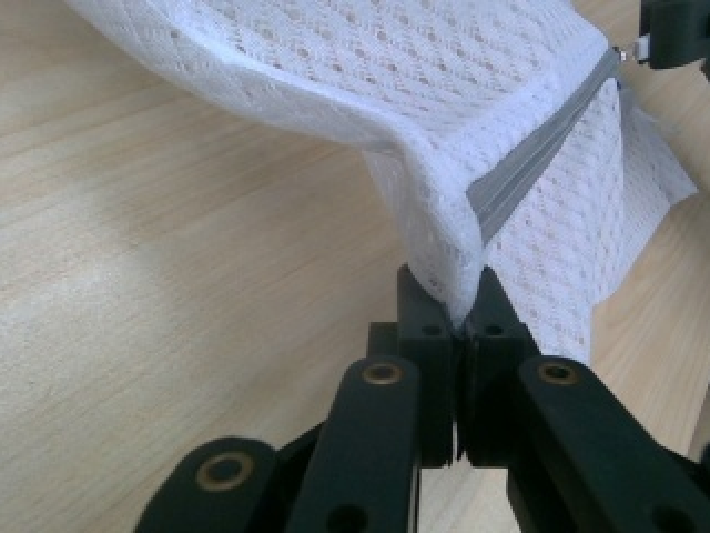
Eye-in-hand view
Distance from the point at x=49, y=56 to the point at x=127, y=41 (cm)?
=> 4.3 cm
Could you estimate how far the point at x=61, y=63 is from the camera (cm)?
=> 12.2 cm
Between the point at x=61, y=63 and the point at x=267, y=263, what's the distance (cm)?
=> 6.9 cm
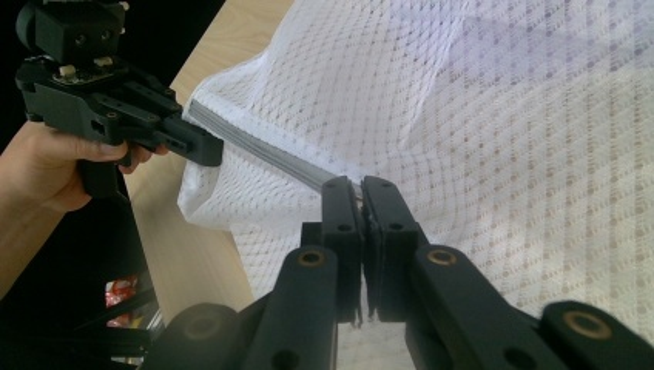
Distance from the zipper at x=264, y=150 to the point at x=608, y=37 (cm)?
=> 14.1 cm
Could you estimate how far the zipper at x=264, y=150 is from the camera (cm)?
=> 16.6 cm
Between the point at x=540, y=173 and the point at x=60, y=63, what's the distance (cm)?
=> 23.9 cm
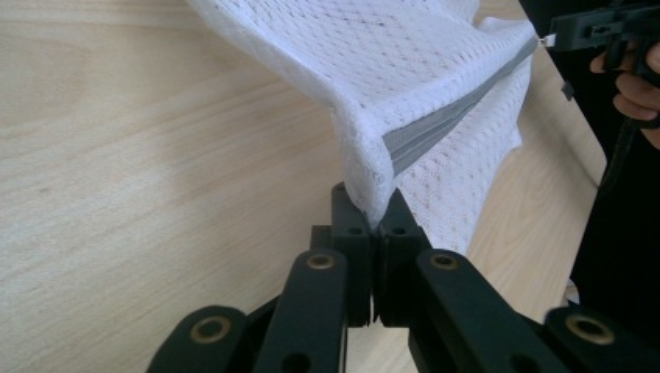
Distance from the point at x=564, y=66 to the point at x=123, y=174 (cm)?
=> 64.3 cm
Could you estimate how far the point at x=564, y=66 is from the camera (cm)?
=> 53.5 cm
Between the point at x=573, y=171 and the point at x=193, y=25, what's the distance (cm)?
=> 45.1 cm
